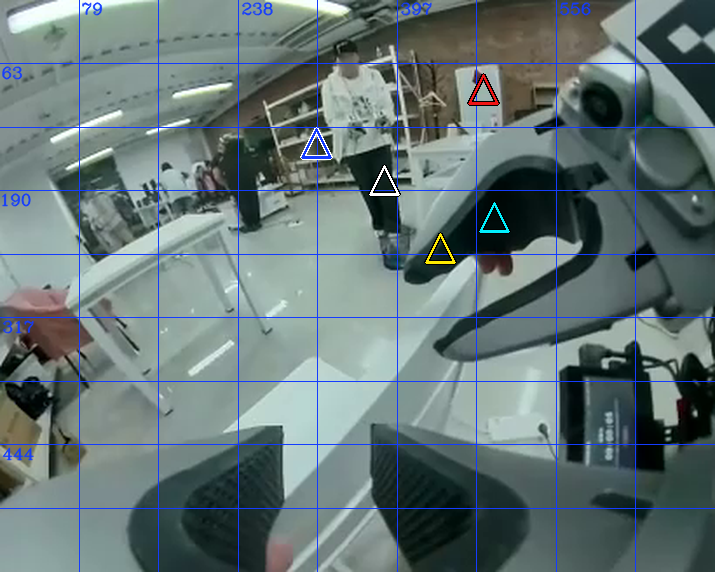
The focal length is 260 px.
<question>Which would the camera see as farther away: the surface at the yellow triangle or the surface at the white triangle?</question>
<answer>surface at the white triangle</answer>
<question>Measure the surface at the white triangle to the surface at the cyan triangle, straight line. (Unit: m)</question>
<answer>2.08</answer>
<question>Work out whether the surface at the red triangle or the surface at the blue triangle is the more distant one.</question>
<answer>surface at the blue triangle</answer>
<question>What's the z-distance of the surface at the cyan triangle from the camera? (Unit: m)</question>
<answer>0.13</answer>
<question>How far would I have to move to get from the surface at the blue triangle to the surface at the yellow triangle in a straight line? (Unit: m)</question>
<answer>5.35</answer>
